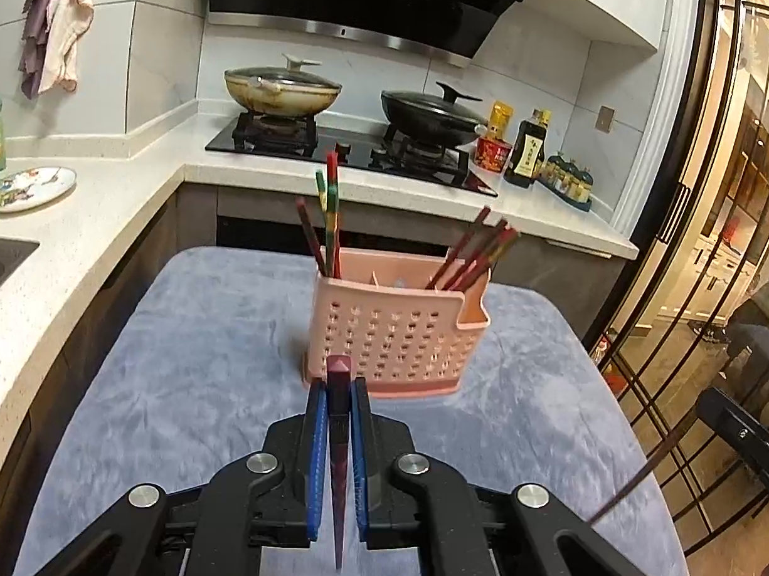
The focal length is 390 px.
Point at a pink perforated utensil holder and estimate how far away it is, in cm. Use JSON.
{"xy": [411, 340], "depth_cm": 37.5}
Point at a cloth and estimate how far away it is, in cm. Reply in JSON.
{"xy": [199, 371], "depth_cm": 40.3}
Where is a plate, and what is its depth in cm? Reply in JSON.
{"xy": [24, 190], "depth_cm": 52.0}
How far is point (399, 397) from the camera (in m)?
0.419
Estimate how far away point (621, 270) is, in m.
1.027
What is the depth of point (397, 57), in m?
1.160
